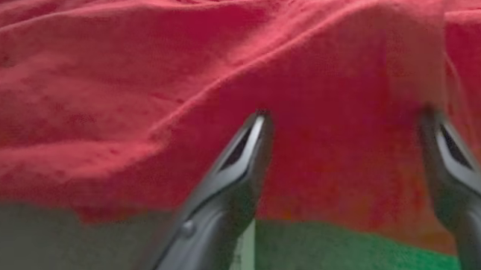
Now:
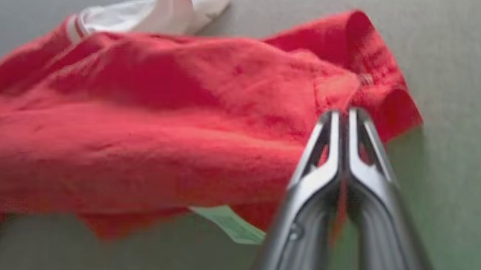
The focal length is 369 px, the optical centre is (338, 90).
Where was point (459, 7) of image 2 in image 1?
out of view
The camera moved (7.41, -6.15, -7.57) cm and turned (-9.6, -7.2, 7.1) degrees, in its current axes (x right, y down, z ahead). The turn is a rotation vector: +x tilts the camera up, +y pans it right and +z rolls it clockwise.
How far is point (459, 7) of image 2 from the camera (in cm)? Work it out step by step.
Same point in image 1: out of view, so can't triangulate
Depth by eye ≈ 23.2 cm
